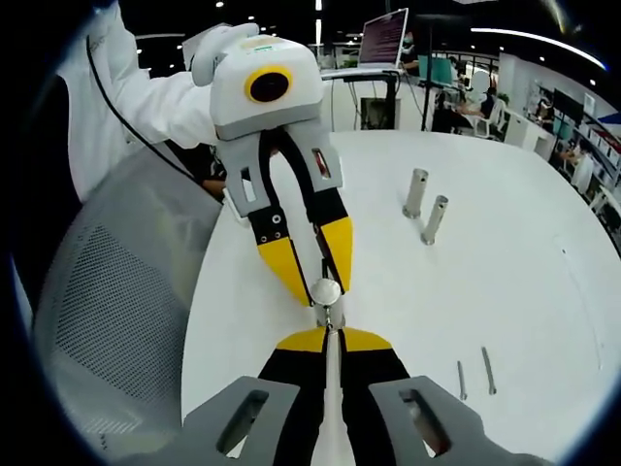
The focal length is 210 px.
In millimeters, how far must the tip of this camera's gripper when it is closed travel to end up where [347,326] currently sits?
50

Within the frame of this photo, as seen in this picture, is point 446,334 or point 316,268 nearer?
point 446,334

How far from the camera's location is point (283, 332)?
0.17m

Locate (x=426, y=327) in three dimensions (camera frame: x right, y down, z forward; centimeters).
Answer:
(9.4, 8.1, 15.9)

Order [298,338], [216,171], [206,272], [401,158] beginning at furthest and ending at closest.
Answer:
1. [216,171]
2. [401,158]
3. [206,272]
4. [298,338]

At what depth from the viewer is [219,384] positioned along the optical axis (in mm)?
134

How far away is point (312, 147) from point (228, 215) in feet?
0.70

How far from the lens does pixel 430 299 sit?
178 millimetres

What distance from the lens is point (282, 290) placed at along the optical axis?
200 millimetres

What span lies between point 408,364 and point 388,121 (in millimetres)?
856

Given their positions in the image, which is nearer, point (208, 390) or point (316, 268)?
point (208, 390)

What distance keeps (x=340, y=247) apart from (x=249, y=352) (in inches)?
4.99

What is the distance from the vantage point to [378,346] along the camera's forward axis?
83 millimetres

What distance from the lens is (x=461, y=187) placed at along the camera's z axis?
300 millimetres

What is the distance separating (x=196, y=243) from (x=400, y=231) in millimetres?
280

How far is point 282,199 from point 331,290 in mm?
213

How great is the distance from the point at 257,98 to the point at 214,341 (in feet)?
0.67

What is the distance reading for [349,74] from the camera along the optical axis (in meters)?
0.44

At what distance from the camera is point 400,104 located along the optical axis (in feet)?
5.29

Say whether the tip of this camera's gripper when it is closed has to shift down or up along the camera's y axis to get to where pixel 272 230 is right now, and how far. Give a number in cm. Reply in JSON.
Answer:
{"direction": "up", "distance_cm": 6.7}

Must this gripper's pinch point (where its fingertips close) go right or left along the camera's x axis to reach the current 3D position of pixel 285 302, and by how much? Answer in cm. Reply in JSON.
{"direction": "left", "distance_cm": 4.0}

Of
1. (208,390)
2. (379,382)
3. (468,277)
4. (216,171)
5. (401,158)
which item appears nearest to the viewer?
(379,382)

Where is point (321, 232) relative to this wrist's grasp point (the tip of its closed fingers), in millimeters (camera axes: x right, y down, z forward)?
(-5, -66, 4)

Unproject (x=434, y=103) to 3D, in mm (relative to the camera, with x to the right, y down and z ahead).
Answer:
(1074, -1311, 1477)

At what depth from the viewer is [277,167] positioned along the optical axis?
0.38m

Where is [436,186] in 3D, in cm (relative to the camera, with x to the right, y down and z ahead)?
(18.9, -8.7, 30.4)

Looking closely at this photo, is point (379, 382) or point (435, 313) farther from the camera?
point (435, 313)
